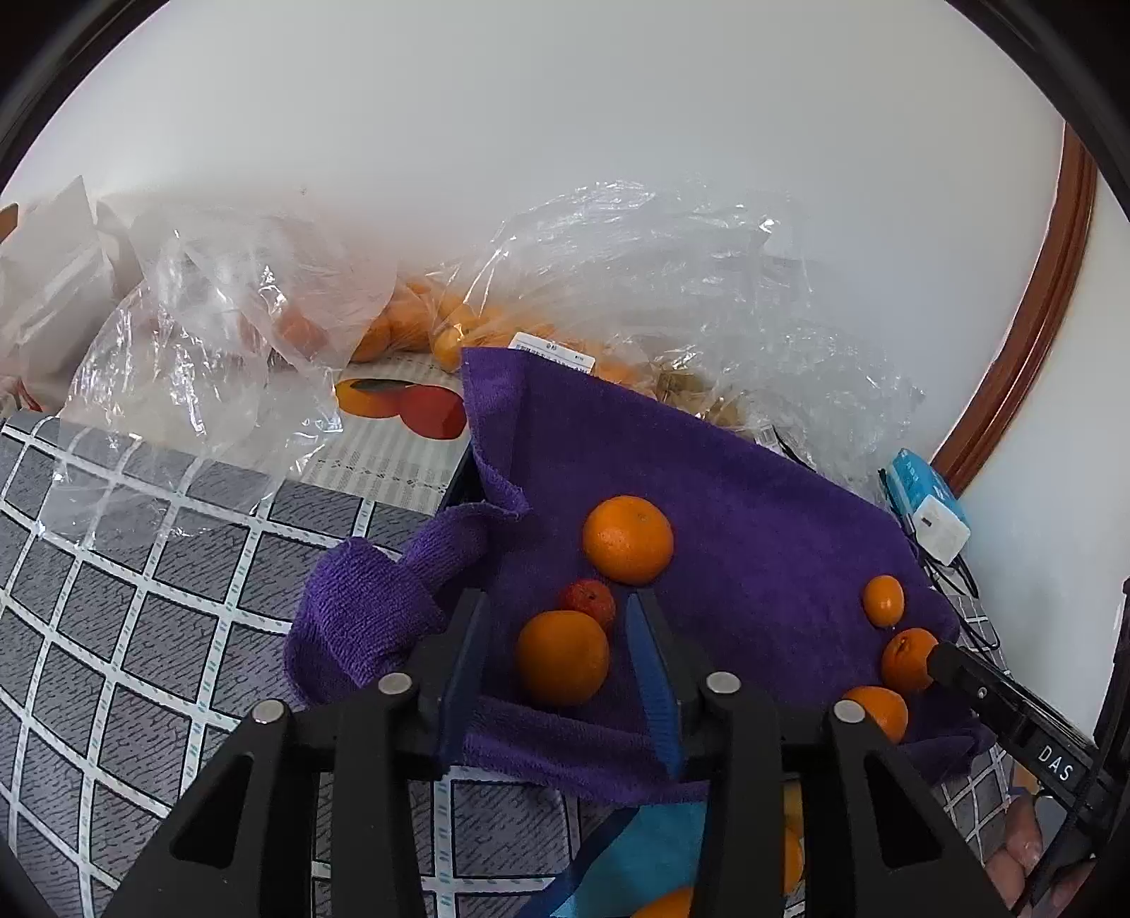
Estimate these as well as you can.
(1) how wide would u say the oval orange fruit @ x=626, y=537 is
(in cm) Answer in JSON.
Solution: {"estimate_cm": 3.7}
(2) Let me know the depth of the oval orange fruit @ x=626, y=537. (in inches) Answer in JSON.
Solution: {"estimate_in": 6.9}
